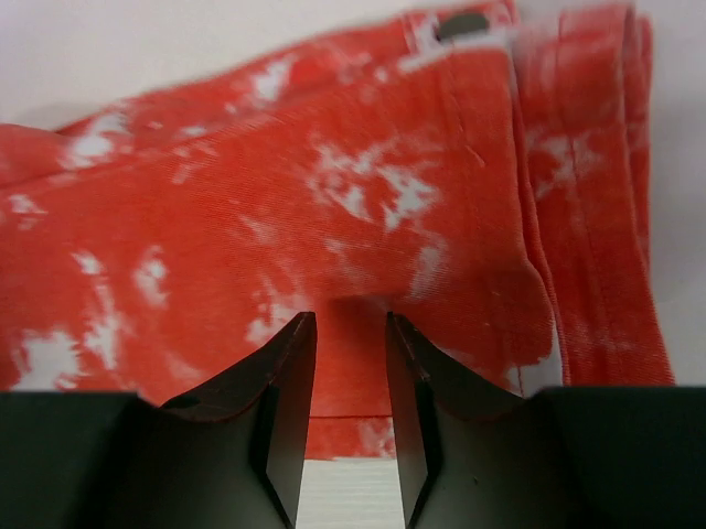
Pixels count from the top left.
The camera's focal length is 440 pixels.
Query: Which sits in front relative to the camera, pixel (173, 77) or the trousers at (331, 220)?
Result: The trousers at (331, 220)
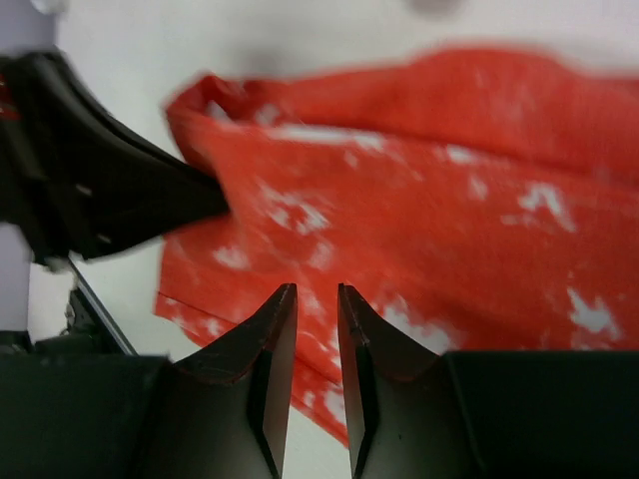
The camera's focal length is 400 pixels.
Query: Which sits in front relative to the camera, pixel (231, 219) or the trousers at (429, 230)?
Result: The trousers at (429, 230)
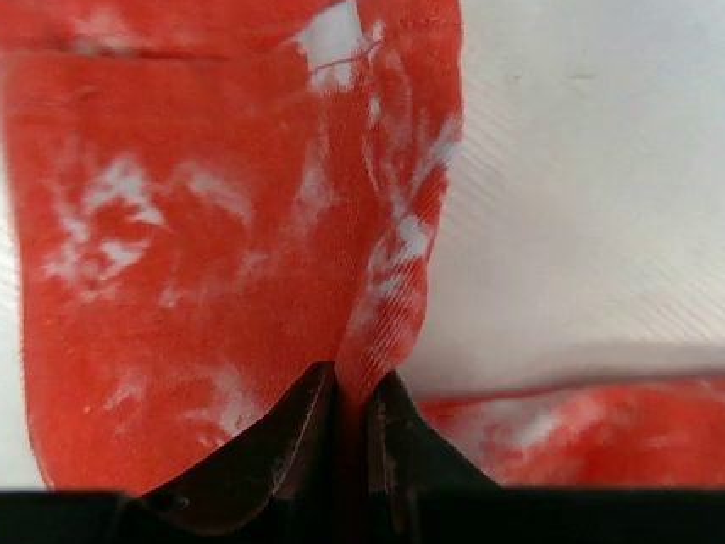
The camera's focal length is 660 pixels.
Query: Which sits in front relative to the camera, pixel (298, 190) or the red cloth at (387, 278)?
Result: The red cloth at (387, 278)
